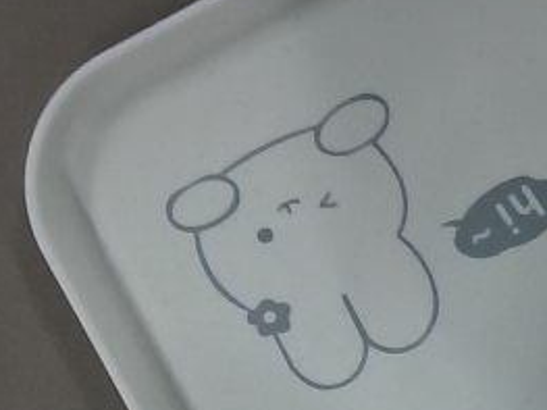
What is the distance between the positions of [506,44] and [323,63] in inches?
1.76

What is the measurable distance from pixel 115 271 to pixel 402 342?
74mm

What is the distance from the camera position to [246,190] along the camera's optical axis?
241 mm

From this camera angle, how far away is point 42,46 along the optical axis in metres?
0.241

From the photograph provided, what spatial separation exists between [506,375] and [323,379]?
4.6 centimetres

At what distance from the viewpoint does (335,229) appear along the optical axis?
241 mm

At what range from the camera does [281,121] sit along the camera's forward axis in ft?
0.789

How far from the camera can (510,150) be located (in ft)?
0.794

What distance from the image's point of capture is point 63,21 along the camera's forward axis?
0.241 meters

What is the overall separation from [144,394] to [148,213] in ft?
0.147

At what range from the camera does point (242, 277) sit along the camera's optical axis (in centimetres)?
24.1

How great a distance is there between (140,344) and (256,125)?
0.061 meters

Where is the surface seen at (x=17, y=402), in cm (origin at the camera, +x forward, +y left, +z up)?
(24.2, 6.5, -5.0)

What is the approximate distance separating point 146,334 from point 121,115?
0.177 ft

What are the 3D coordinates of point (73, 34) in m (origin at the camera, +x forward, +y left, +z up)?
(0.241, 0.049, 0.041)

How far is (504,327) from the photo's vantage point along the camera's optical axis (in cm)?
24.3

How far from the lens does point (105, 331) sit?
0.234 metres

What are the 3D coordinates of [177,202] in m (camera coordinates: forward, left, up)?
(0.240, 0.024, 0.000)
